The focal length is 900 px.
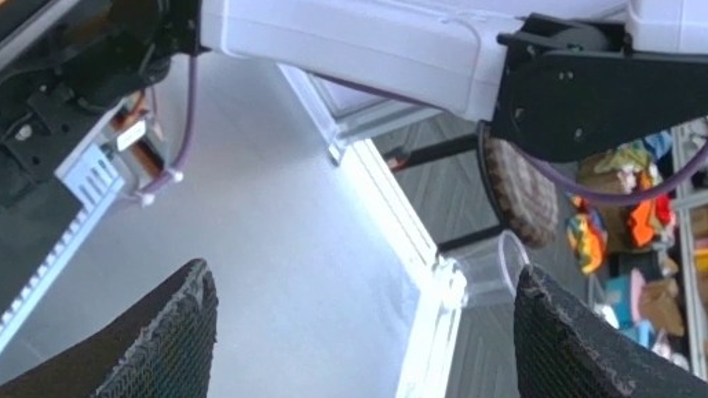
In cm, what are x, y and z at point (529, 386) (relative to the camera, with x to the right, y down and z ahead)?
(2.5, 2.7, 12.9)

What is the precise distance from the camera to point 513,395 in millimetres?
3344

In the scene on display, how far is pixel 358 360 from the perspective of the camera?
0.881m

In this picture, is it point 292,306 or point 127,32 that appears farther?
point 292,306

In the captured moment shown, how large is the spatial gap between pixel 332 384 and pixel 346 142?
273 mm

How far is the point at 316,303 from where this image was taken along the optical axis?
84.1 cm

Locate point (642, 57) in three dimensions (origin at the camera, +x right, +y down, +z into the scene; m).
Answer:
(0.148, -0.073, 0.452)

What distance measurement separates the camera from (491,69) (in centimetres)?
49.4

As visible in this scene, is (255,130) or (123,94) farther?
(255,130)

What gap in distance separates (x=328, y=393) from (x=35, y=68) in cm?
39.4

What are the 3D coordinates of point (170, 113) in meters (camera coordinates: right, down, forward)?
(-0.150, -0.070, 0.731)

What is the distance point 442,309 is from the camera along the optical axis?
1.073 m

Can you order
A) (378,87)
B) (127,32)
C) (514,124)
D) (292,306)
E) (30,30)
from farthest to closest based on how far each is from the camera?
(292,306)
(30,30)
(127,32)
(378,87)
(514,124)

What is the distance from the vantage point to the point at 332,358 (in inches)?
33.20

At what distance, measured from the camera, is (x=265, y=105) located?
865 mm

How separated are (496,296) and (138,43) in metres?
0.635

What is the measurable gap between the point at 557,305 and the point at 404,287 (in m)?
0.895

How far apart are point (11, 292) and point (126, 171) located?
145 millimetres

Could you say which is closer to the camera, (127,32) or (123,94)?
(127,32)

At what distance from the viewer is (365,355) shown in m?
0.896

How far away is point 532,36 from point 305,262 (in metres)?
0.410

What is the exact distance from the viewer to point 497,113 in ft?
1.618

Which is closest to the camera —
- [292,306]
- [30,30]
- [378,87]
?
[378,87]
